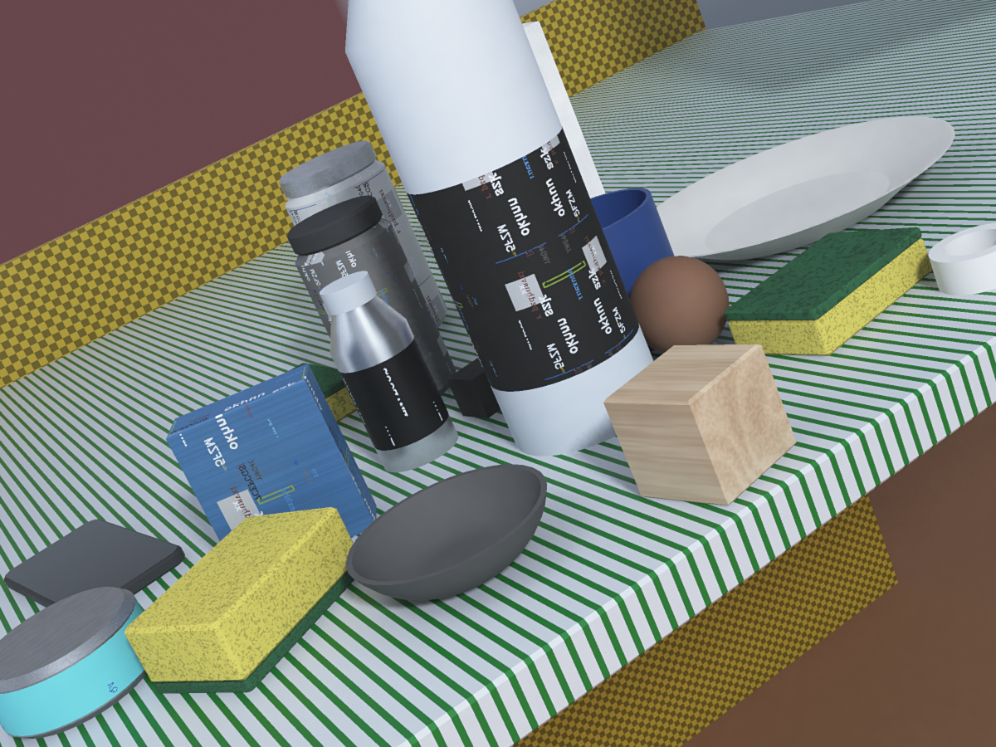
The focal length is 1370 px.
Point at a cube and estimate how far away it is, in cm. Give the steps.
Location: (701, 422)
Edge pixels: (626, 456), (779, 393)
Span in the image = √((779 − 626)² + (456 − 393)²) = 165 px
Real span ≈ 7.5 cm
Depth = focal length × real span / span in the image = 1370 × 7.5 / 165 = 62.3 cm
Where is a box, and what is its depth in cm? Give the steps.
Location: (270, 456)
Edge pixels: (202, 507), (345, 439)
Span in the image = √((345 − 202)² + (507 − 439)²) = 158 px
Real span ≈ 8.3 cm
Depth = focal length × real span / span in the image = 1370 × 8.3 / 158 = 72.0 cm
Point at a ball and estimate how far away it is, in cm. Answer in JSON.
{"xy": [680, 303], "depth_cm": 75.2}
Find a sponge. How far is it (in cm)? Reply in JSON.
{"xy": [830, 291], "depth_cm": 71.1}
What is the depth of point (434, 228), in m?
0.699
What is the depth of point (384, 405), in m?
0.779
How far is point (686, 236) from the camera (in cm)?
97.1
